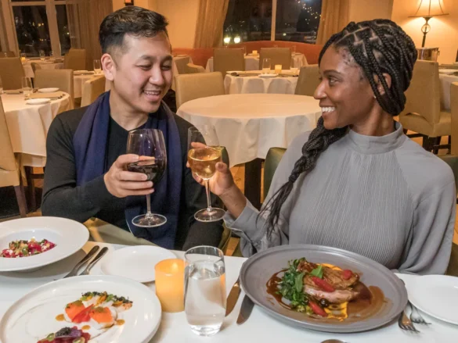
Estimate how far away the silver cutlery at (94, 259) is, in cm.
106.1
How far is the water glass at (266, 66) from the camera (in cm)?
507.0
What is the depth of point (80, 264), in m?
1.05
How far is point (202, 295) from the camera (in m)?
0.79
